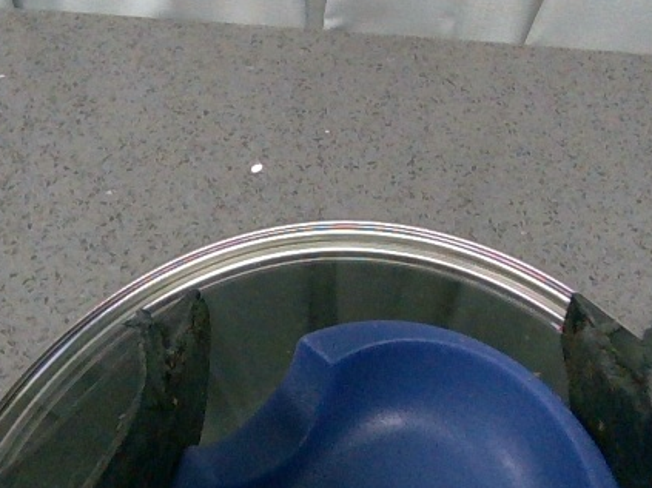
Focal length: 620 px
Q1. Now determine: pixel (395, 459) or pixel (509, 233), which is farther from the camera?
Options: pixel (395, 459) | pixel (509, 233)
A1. pixel (509, 233)

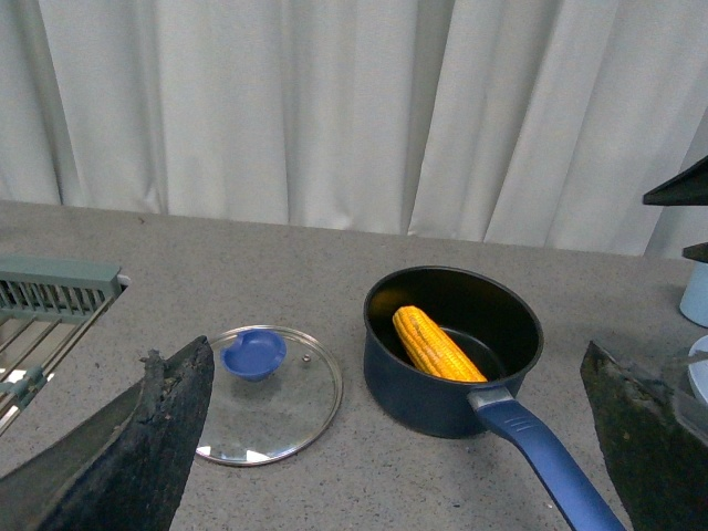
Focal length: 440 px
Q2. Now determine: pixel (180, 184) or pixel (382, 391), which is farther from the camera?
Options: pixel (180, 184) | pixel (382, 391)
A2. pixel (180, 184)

